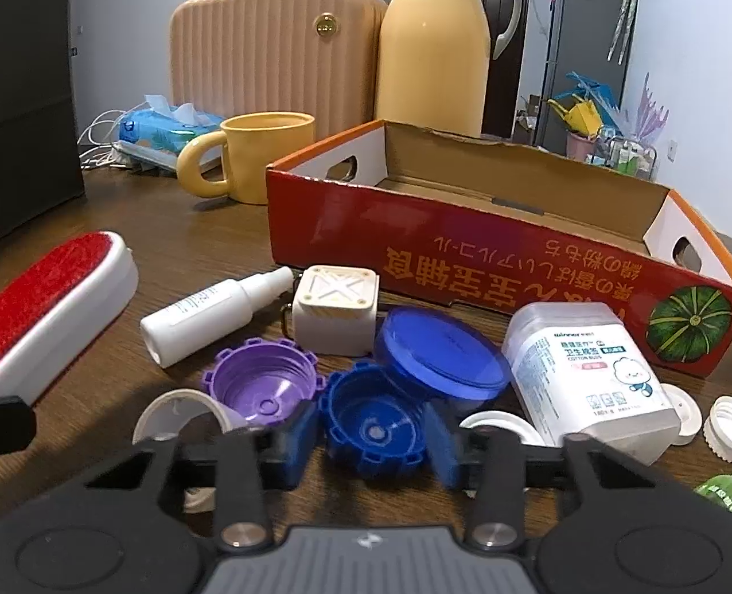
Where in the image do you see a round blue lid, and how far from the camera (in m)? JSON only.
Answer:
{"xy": [445, 360], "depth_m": 0.172}

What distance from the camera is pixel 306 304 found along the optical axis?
0.213 meters

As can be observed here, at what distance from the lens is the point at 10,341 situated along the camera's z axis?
0.106 m

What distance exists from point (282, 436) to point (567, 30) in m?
3.116

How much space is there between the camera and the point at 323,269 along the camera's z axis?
24.1 cm

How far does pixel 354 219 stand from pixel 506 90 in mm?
4594

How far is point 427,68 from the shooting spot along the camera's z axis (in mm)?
443

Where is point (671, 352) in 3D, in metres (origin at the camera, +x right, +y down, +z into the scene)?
(0.196, 0.034, 0.221)

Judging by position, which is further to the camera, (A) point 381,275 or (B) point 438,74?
(B) point 438,74

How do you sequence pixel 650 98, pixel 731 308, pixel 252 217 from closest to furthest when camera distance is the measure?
pixel 731 308 → pixel 252 217 → pixel 650 98

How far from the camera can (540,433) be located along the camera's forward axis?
6.67 inches

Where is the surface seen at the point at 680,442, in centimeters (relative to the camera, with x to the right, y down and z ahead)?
(16.9, 7.7, 17.4)

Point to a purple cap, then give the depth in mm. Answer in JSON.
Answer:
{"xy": [261, 389], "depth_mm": 199}

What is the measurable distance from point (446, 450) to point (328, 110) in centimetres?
49.0

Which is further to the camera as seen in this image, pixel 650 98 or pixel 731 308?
pixel 650 98

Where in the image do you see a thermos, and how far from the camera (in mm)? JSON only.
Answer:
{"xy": [433, 45], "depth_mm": 427}

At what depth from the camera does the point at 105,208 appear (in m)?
0.401

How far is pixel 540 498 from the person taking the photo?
0.154m

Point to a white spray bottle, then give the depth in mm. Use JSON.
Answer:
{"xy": [215, 314], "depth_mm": 220}

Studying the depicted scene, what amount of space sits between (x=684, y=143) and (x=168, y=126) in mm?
1798

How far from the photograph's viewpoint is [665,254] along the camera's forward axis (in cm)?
33.1

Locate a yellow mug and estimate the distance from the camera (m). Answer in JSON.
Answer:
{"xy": [256, 153], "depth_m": 0.375}

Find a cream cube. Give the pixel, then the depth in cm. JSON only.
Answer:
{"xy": [336, 308], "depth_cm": 21.3}
